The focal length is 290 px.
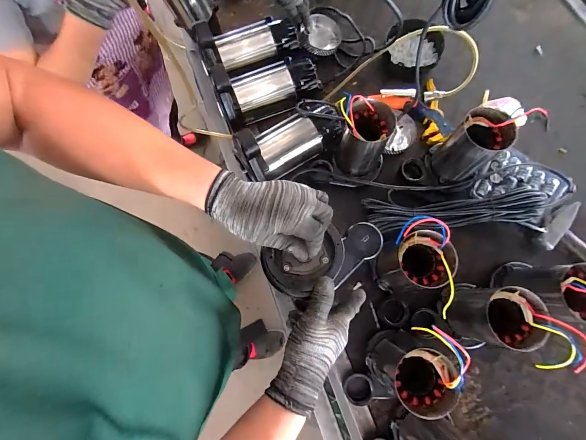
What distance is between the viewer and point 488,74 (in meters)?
0.731

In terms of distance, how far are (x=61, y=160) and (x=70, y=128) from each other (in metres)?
0.040

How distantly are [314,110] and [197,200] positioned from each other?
1.224 ft

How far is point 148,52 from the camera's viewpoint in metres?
0.753

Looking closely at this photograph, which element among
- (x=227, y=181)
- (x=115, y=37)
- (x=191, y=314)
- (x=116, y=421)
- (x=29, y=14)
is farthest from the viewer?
(x=115, y=37)

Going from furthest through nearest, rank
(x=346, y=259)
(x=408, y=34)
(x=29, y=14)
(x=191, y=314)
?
1. (x=408, y=34)
2. (x=29, y=14)
3. (x=346, y=259)
4. (x=191, y=314)

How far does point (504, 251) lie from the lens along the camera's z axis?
2.118ft

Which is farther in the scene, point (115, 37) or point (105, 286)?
point (115, 37)

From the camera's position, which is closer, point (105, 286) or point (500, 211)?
point (105, 286)

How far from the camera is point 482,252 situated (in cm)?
66.2

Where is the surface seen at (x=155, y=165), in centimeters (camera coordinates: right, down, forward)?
(-16.1, -6.4, 34.1)

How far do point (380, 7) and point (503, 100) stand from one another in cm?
43.6

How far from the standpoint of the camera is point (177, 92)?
132.4cm

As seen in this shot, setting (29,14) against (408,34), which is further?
(408,34)

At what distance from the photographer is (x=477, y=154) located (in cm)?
52.6

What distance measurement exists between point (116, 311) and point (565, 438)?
0.799 m

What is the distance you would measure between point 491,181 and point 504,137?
138 millimetres

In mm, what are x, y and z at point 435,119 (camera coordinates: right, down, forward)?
(343, -241, 703)

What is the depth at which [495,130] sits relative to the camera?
546 millimetres

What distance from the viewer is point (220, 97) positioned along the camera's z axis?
0.605 m

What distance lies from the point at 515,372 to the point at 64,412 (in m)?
0.731

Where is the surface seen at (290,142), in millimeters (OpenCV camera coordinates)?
(-5, -168, 635)

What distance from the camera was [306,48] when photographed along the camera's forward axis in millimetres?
717
